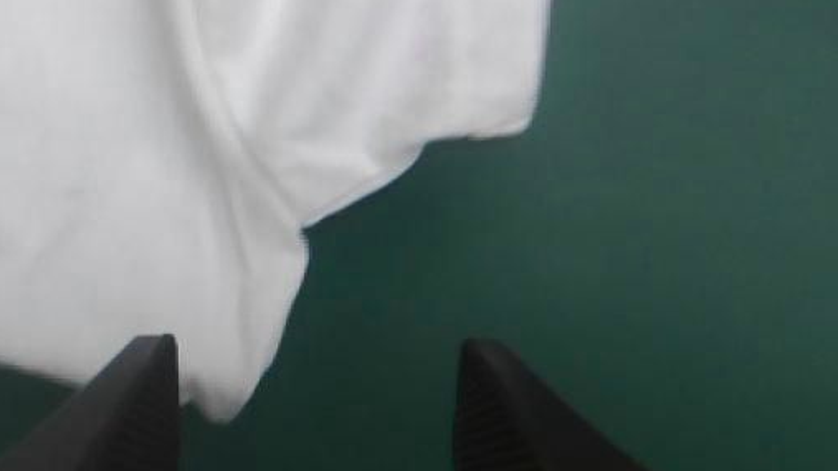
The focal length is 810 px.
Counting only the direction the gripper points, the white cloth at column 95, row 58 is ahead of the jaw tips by 91 mm.
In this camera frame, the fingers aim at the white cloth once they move up.
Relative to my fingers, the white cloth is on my left.
